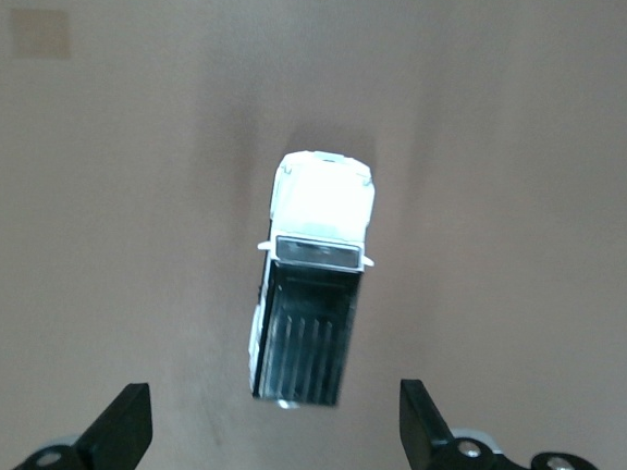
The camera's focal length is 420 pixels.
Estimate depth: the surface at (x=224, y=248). From the viewpoint of this photo, the surface at (x=224, y=248) is 235 millimeters away.
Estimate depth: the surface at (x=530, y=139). From the viewpoint of this photo, the surface at (x=530, y=139) is 234 millimeters away.
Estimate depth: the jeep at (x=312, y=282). From the viewpoint of this photo, the jeep at (x=312, y=282) is 199 millimeters away.
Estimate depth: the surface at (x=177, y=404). From the viewpoint of this photo, the surface at (x=177, y=404) is 251 millimeters away.
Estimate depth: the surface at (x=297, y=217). From the viewpoint of this photo, the surface at (x=297, y=217) is 206 millimeters away.
